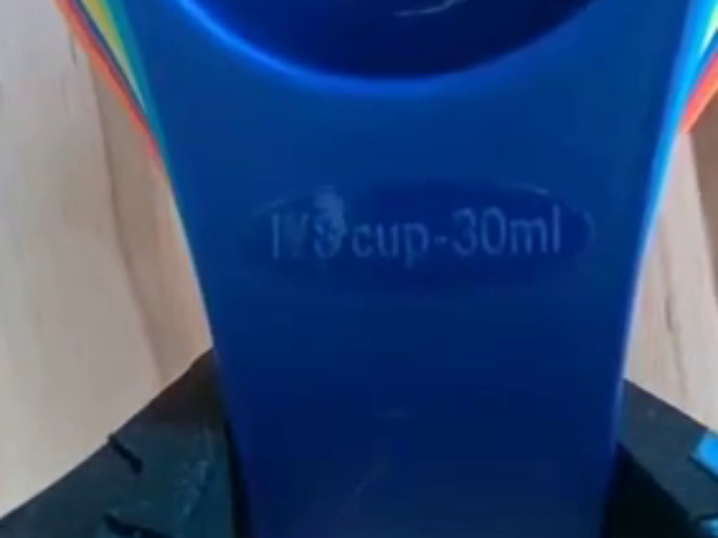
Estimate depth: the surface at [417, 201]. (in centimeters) 7.1 cm.
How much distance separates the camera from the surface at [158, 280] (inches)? 5.8 in.
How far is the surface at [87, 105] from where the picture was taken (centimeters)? 14.4 cm.
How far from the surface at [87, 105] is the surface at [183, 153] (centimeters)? 8.3 cm.
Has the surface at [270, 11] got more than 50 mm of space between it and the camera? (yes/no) Yes.
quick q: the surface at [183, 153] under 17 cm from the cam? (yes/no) Yes.
